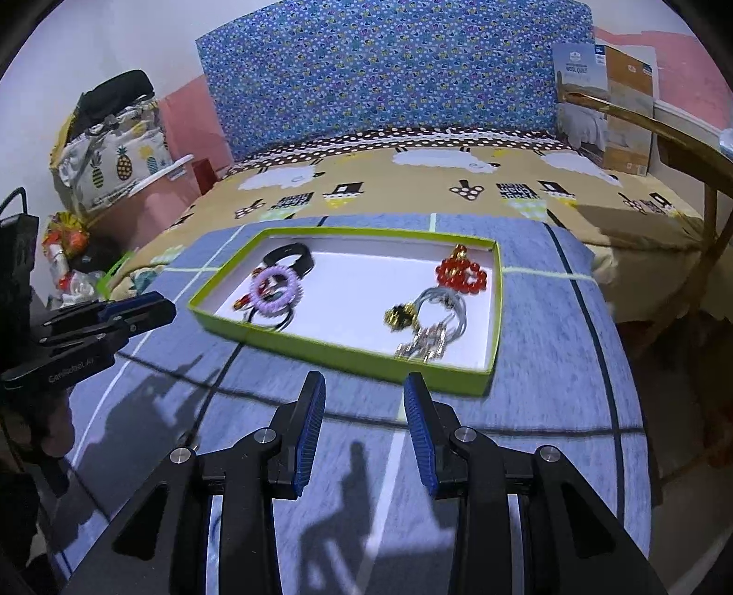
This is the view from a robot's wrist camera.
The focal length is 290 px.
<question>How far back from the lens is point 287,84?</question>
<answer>1.054 m</answer>
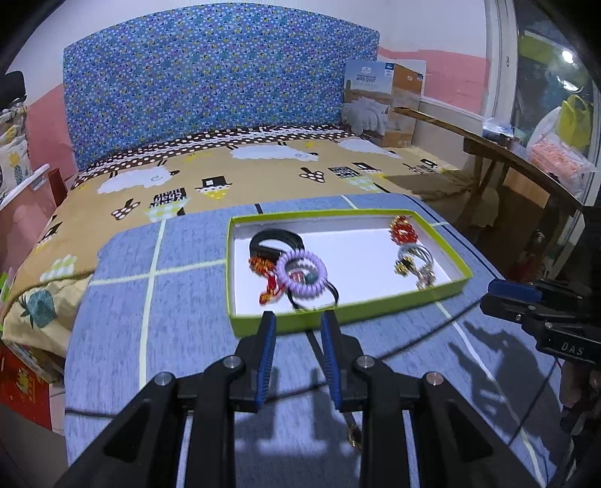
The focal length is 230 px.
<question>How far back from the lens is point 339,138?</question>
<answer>1.165 m</answer>
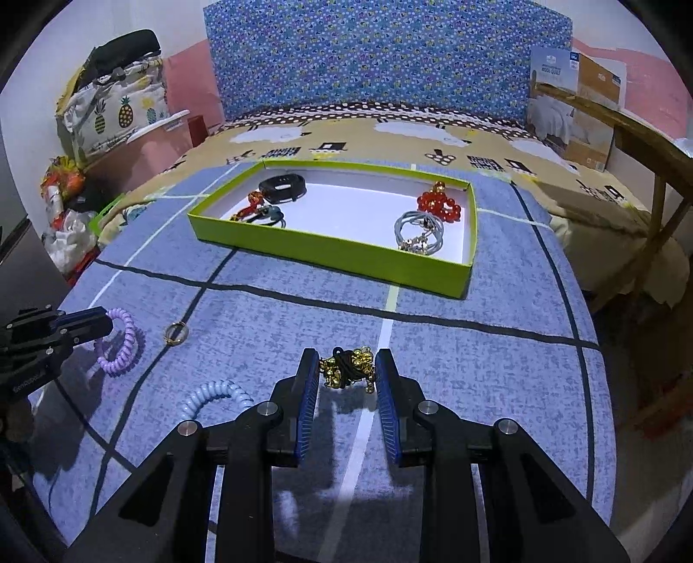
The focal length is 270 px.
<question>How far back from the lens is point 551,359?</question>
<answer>0.142 m</answer>
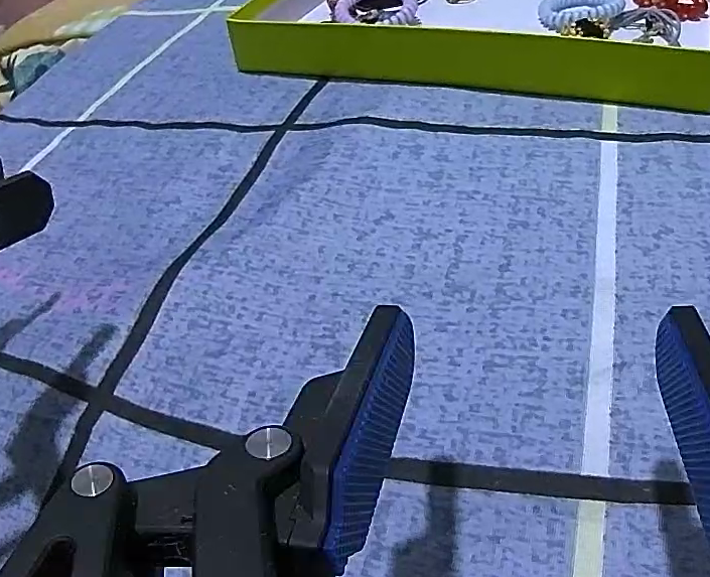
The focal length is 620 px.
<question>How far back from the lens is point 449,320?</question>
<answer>0.197 m</answer>
